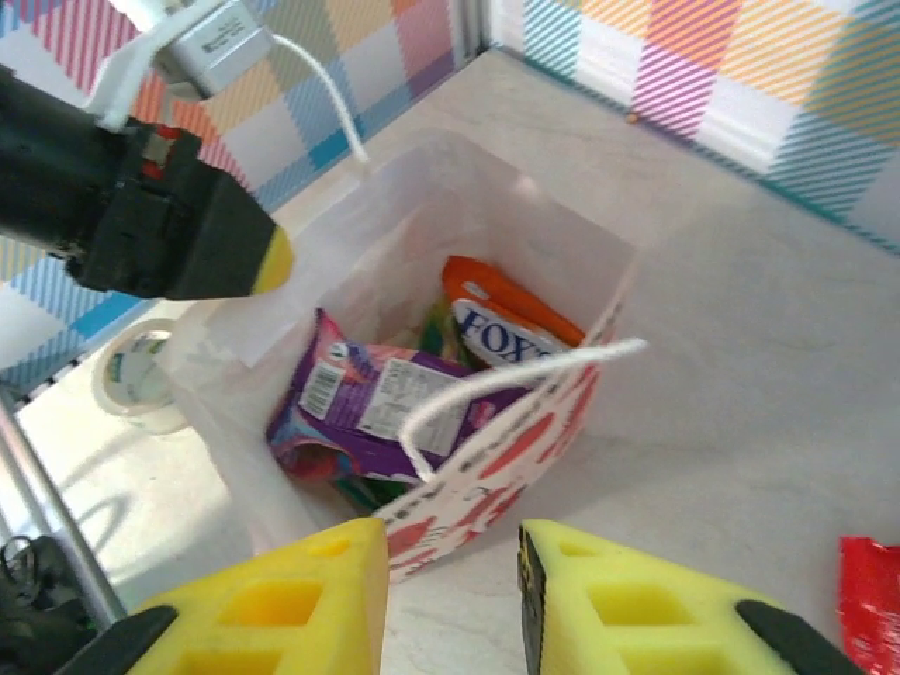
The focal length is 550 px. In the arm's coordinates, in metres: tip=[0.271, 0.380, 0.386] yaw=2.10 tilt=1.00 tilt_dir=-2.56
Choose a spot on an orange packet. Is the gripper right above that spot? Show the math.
Orange packet: pixel (511, 324)
Going straight down, the gripper lands at: (497, 640)
Gap right in the picture ≈ 0.023 m
Gap up in the picture ≈ 0.192 m
Picture right, in the arm's axes = (cos(yaw), sin(yaw)) = (cos(2.10), sin(2.10)) = (-0.505, 0.863)
Picture up, in the arm's axes = (-sin(yaw), cos(yaw)) = (-0.863, -0.505)
Move = gap right × picture right + gap up × picture up = 0.023 × (-0.505, 0.863) + 0.192 × (-0.863, -0.505) = (-0.177, -0.077) m
New position = tip + move = (0.271, 0.380) + (-0.177, -0.077) = (0.094, 0.303) m
Distance to move = √((-0.177)² + (-0.077)²) = 0.193 m
Lined up (within 0.02 m)? 0.193 ≥ 0.02, so no
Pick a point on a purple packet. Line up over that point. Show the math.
Purple packet: pixel (370, 401)
Going straight down, the gripper lands at: (497, 640)
Gap right in the picture ≈ -0.066 m
Gap up in the picture ≈ 0.121 m
Picture right, in the arm's axes = (cos(yaw), sin(yaw)) = (cos(2.10), sin(2.10)) = (-0.505, 0.863)
Picture up, in the arm's axes = (-sin(yaw), cos(yaw)) = (-0.863, -0.505)
Move = gap right × picture right + gap up × picture up = -0.066 × (-0.505, 0.863) + 0.121 × (-0.863, -0.505) = (-0.071, -0.118) m
New position = tip + move = (0.271, 0.380) + (-0.071, -0.118) = (0.200, 0.262) m
Distance to move = √((-0.071)² + (-0.118)²) = 0.138 m
Lined up to begin with (within 0.02 m)? 0.138 ≥ 0.02, so no
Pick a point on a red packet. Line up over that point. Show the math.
Red packet: pixel (871, 605)
Going straight down, the gripper lands at: (497, 640)
Gap right in the picture ≈ 0.240 m
Gap up in the picture ≈ 0.015 m
Picture right, in the arm's axes = (cos(yaw), sin(yaw)) = (cos(2.10), sin(2.10)) = (-0.505, 0.863)
Picture up, in the arm's axes = (-sin(yaw), cos(yaw)) = (-0.863, -0.505)
Move = gap right × picture right + gap up × picture up = 0.240 × (-0.505, 0.863) + 0.015 × (-0.863, -0.505) = (-0.134, 0.200) m
New position = tip + move = (0.271, 0.380) + (-0.134, 0.200) = (0.137, 0.580) m
Distance to move = √((-0.134)² + 0.200²) = 0.241 m
Lined up to begin with (within 0.02 m)? 0.241 ≥ 0.02, so no
